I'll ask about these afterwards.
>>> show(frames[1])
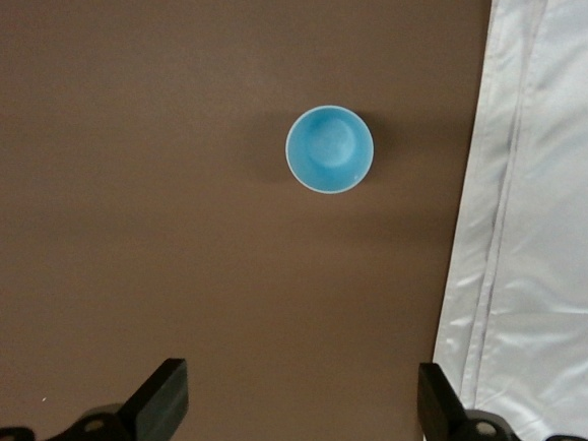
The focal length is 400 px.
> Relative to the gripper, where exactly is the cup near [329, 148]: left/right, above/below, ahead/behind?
11 mm right; 127 mm up; 258 mm forward
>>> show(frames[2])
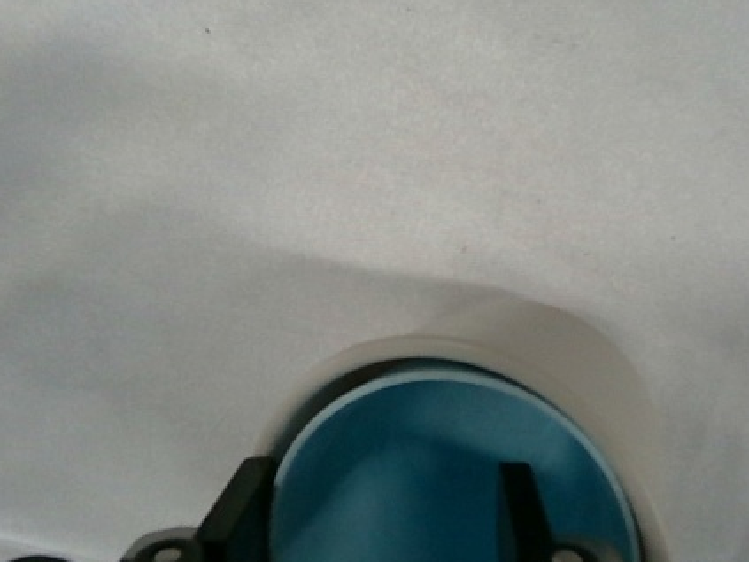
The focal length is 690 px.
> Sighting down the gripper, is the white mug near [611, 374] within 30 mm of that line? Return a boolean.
False
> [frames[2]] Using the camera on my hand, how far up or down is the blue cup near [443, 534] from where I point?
8 mm down
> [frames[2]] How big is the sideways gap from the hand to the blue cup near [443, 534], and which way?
14 mm right
